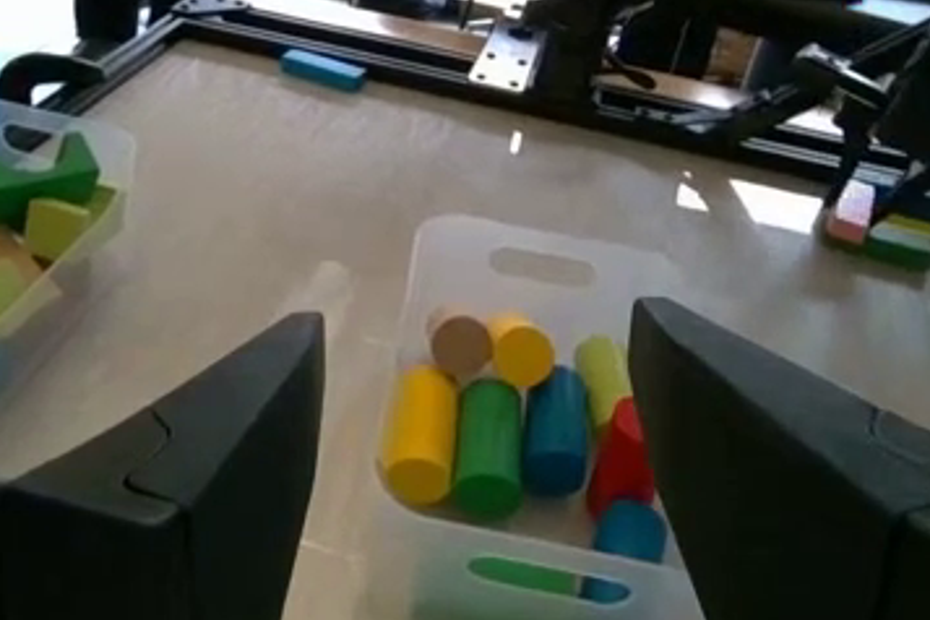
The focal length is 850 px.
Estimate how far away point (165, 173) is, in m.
0.60
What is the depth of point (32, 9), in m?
3.08
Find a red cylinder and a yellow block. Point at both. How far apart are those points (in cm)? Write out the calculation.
Red cylinder: at (618, 478), depth ≈ 36.4 cm
Yellow block: at (418, 451), depth ≈ 37.1 cm
Offset in the image plane ≈ 8.7 cm
Depth offset = 37.1 − 36.4 = 0.7 cm
Total distance = √(offset in the image plane² + depth offset²) = √(8.7² + 0.7²) = 8.7 cm
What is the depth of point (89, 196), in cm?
45.6
